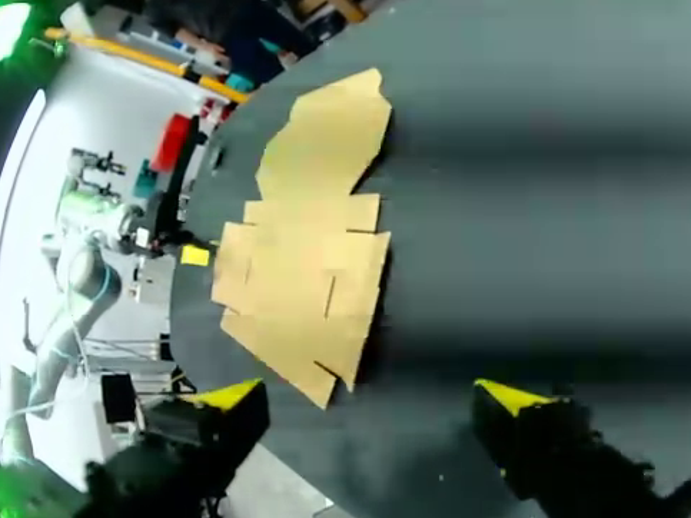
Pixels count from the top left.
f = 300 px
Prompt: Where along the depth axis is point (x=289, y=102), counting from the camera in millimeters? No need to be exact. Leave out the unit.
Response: 491

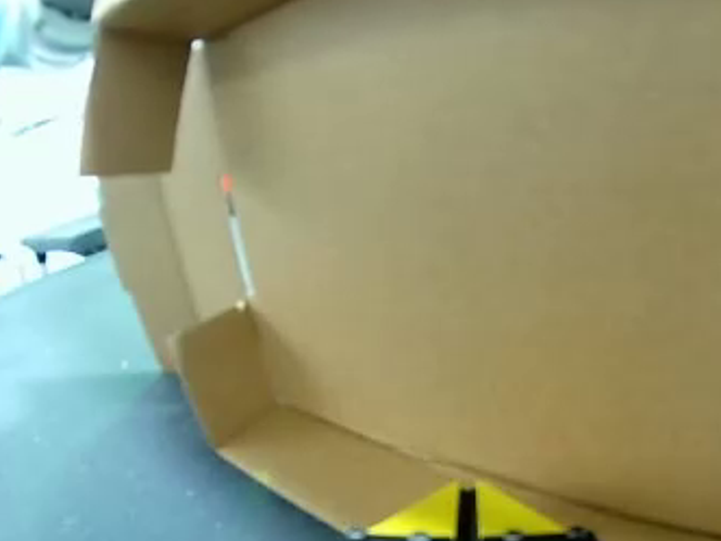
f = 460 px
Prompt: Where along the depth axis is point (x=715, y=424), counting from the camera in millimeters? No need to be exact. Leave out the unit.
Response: 72

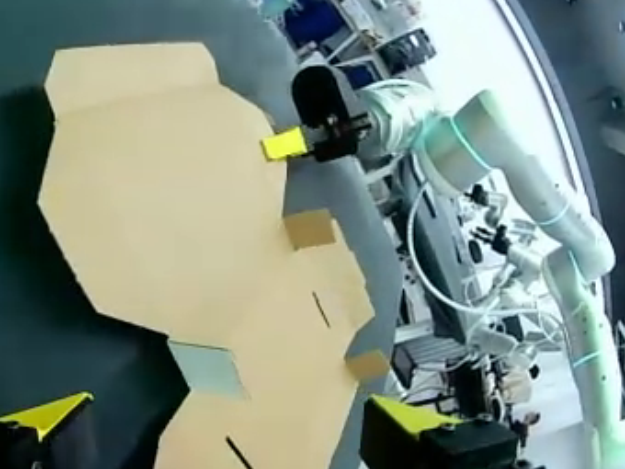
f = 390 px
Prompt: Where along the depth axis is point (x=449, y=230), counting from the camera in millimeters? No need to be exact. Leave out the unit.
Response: 2160

